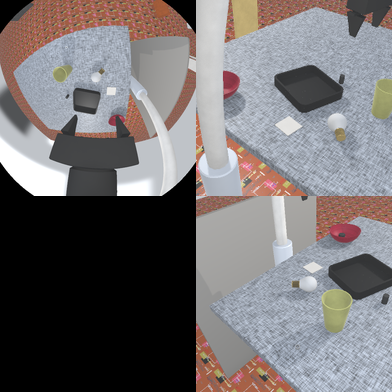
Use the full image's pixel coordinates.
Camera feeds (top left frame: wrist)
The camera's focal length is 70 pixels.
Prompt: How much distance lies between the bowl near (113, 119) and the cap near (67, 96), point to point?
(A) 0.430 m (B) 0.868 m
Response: A

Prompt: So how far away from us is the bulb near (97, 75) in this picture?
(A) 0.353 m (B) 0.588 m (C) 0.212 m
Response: A

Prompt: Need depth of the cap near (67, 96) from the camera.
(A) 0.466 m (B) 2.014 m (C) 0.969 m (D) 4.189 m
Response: A

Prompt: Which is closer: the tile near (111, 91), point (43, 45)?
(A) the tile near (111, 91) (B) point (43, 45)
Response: A

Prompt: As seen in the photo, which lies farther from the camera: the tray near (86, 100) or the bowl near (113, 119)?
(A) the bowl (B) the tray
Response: A

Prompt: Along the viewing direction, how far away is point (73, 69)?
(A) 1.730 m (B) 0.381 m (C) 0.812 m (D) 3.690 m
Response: B

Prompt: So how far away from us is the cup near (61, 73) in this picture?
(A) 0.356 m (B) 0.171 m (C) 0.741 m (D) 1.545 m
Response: A

